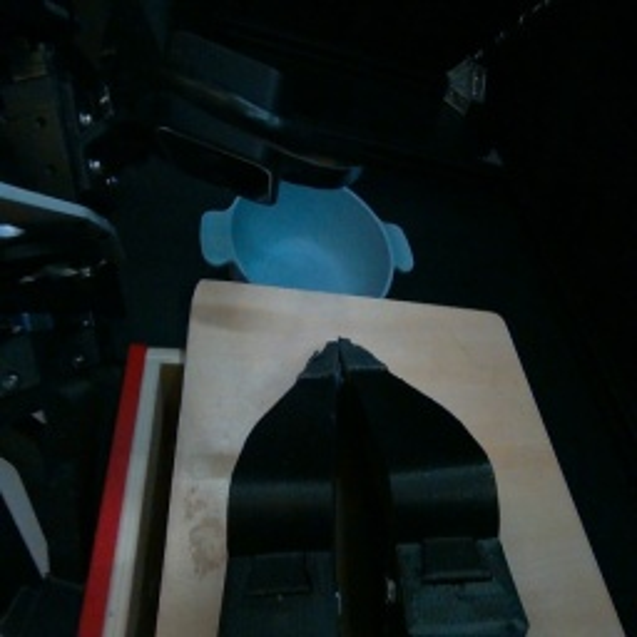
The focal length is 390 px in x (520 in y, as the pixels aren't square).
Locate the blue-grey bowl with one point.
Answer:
[299, 237]

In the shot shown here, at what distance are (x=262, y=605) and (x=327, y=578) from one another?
0.012 metres

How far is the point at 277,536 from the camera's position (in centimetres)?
7.1

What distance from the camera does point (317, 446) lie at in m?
0.082

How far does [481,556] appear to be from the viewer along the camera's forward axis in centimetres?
7.1

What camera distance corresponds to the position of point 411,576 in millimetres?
69

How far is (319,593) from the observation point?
6.7 centimetres

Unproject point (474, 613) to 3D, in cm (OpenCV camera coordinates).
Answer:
(2.6, 3.7, 6.5)

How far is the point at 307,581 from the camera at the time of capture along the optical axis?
69 mm

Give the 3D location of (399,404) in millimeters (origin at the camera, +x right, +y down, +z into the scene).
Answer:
(20, 16, 96)

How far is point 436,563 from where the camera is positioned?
0.230 ft

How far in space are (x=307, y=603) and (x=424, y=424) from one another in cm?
3.8

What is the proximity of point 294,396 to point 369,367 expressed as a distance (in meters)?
0.027

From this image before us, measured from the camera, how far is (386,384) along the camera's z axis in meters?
0.106
